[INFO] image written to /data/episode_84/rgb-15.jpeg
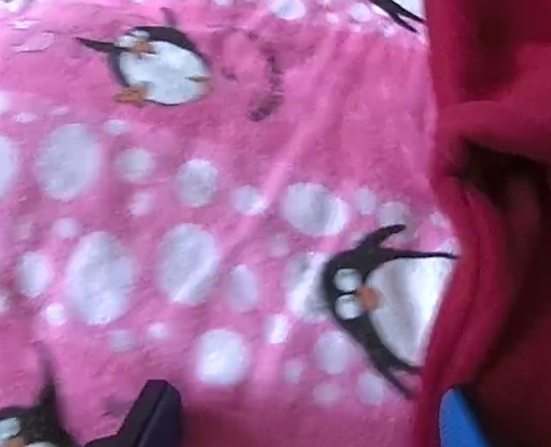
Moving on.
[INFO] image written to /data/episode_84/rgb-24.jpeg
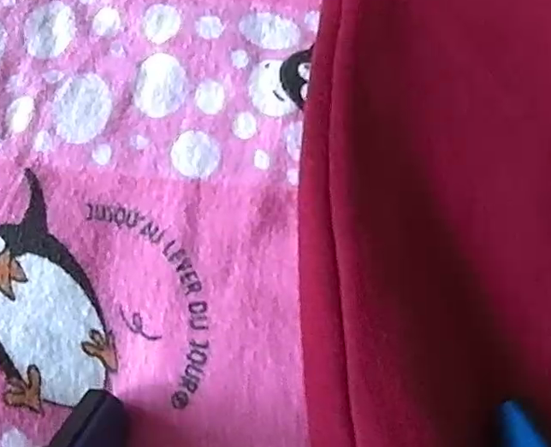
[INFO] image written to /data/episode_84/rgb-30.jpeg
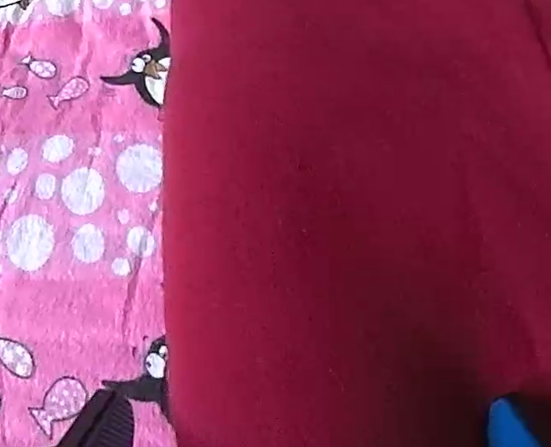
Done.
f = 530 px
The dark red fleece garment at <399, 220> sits 11.7 cm from the camera.
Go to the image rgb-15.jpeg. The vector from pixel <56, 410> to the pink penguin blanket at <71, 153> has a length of 7.3 cm.
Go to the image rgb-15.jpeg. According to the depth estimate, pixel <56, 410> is 11.4 cm from the camera.
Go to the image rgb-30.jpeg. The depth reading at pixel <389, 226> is 11.6 cm.
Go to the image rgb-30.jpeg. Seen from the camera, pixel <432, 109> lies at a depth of 13.5 cm.
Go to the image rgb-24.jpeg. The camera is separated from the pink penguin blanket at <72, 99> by 14.3 cm.
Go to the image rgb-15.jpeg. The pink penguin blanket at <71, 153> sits 14.5 cm from the camera.
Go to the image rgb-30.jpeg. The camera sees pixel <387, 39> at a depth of 14.6 cm.
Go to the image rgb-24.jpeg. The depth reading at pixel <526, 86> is 14.4 cm.
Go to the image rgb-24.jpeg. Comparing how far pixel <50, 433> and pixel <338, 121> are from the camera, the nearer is pixel <50, 433>.
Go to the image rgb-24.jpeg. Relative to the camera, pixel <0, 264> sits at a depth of 12.1 cm.
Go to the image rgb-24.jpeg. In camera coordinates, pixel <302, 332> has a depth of 11.2 cm.
